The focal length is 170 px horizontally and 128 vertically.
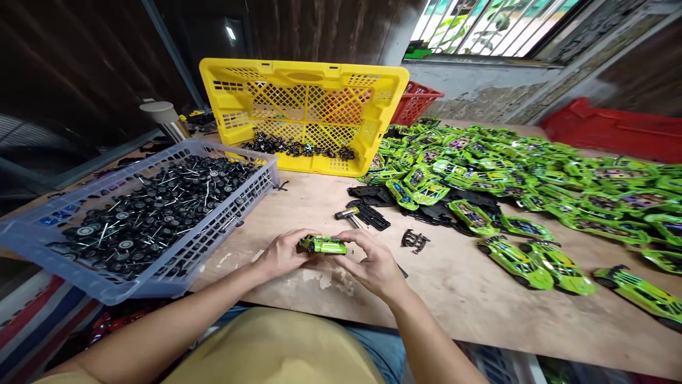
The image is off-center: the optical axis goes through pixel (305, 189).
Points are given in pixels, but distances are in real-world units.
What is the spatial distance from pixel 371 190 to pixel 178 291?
52.7 centimetres

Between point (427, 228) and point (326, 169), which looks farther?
point (326, 169)

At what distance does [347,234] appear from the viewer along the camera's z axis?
256mm

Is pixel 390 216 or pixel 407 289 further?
pixel 390 216

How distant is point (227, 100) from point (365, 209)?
55.7 cm

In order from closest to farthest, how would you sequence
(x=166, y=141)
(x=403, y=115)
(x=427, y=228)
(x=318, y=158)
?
(x=427, y=228) → (x=318, y=158) → (x=166, y=141) → (x=403, y=115)

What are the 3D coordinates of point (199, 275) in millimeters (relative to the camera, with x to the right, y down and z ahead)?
(-211, 228, 331)

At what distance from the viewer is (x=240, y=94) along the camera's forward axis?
51.7 centimetres

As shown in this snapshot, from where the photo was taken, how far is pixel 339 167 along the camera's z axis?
1.916 feet

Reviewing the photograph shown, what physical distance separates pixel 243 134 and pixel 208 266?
1.730 ft

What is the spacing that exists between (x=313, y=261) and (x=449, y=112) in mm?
2383

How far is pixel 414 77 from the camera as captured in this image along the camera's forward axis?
5.177ft

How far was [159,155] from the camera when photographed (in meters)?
0.431

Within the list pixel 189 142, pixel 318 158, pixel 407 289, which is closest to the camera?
pixel 407 289

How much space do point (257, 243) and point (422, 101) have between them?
0.983 m

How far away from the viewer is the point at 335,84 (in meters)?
0.493

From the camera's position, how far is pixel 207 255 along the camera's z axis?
0.343 meters

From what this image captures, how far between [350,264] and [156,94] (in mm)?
2042

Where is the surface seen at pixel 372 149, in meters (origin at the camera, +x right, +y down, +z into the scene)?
(0.196, -0.151, 0.477)

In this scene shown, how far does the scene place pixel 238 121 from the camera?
557 millimetres

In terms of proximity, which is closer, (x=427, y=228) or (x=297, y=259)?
(x=297, y=259)

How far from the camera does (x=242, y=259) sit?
35.6cm

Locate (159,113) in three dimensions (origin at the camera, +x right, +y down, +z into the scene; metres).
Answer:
(-0.392, -0.271, 0.447)
